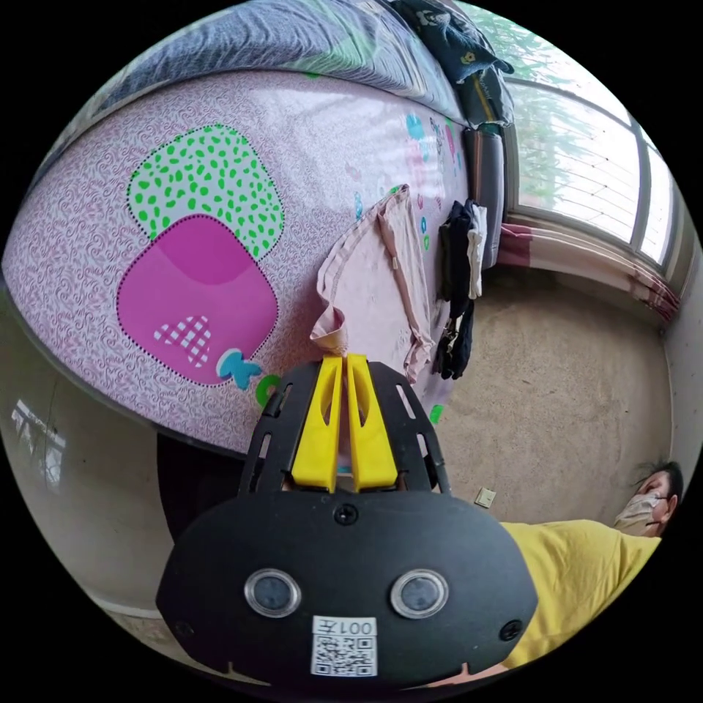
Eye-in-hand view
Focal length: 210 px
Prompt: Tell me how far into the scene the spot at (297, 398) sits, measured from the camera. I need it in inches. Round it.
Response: 4 in

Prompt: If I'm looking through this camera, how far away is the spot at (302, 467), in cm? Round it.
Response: 6 cm

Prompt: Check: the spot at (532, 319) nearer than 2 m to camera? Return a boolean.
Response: true

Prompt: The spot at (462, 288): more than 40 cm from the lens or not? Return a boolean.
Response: true

